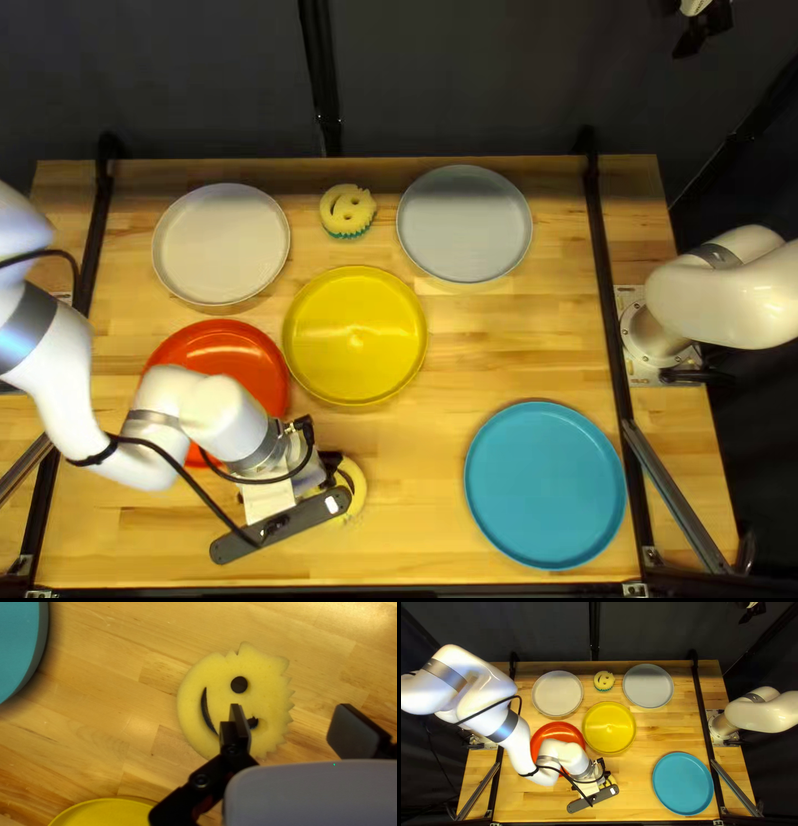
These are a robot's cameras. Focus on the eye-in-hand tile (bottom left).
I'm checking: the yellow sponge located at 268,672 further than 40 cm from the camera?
No.
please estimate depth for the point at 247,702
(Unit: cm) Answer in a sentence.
That's 22.1 cm.
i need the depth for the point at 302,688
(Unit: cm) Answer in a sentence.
That's 21.2 cm.
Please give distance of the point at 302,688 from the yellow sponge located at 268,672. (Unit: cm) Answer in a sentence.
They're about 3.5 cm apart.
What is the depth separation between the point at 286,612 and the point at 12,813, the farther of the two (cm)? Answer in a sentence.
I'd say 10.6 cm.
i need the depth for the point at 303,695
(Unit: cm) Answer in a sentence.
It's 21.3 cm away.
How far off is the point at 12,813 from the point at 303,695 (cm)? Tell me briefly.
Just about 40.1 cm.
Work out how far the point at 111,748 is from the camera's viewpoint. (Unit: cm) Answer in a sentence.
That's 26.0 cm.
